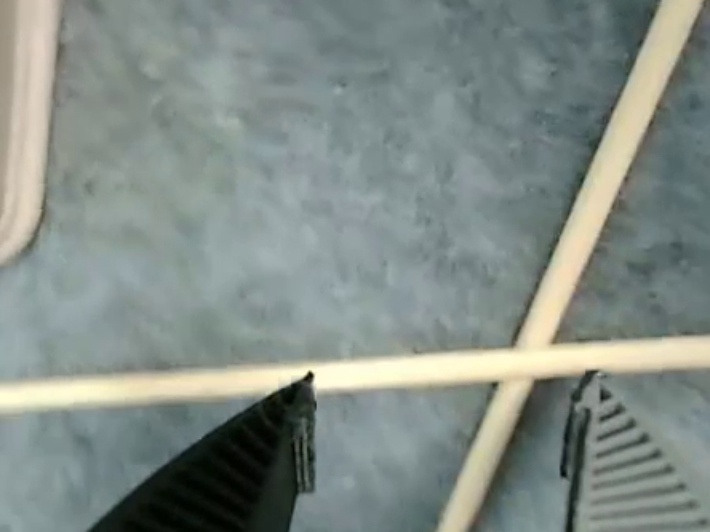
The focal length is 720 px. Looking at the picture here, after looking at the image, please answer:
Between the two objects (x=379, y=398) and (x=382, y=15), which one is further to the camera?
(x=379, y=398)

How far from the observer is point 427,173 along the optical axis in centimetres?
12.0

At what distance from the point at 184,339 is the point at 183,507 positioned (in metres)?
0.049

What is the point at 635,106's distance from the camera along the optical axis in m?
0.109

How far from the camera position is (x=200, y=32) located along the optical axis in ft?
0.392

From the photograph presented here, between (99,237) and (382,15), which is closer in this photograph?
(382,15)

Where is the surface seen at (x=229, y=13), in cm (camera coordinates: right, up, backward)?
(-2.0, 4.1, -11.8)

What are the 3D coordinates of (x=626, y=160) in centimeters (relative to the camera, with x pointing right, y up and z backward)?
(4.1, 1.6, -11.1)

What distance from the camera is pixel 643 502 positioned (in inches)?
3.51

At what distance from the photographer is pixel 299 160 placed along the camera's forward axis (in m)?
0.123

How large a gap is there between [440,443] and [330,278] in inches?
1.51

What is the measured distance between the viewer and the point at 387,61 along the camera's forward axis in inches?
4.54

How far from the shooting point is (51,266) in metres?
0.141

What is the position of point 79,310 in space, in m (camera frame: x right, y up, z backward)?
(-0.055, -0.009, -0.143)

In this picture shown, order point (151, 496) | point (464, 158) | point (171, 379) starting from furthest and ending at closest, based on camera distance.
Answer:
1. point (171, 379)
2. point (464, 158)
3. point (151, 496)

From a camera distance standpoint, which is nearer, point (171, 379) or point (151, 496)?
point (151, 496)

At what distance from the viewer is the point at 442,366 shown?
4.99 inches

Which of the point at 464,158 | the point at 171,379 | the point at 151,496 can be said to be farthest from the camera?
the point at 171,379

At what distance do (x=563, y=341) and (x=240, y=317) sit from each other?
5.9 cm

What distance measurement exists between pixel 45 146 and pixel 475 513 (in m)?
0.106

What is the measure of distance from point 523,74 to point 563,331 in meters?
0.044

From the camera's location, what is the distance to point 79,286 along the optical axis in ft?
0.464

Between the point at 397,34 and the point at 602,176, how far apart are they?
39mm
